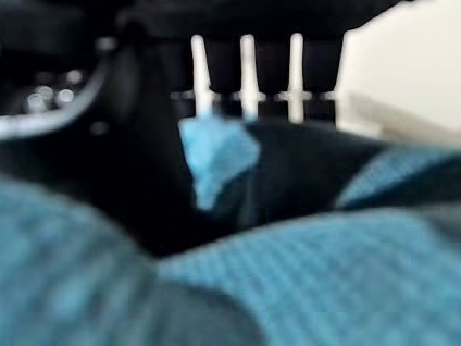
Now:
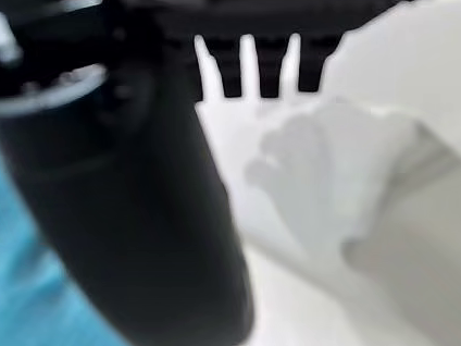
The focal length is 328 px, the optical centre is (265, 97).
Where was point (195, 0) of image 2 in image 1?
on the gripper
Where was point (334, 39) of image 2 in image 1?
on the gripper
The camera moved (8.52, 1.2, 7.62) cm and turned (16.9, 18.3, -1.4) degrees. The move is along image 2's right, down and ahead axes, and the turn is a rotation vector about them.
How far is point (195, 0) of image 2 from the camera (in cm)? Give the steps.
Match in image 1: it moves with the camera, so can't triangulate
Depth ≈ 6.2 cm
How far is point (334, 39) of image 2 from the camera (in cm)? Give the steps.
Match in image 1: it moves with the camera, so can't triangulate
Depth ≈ 11.7 cm
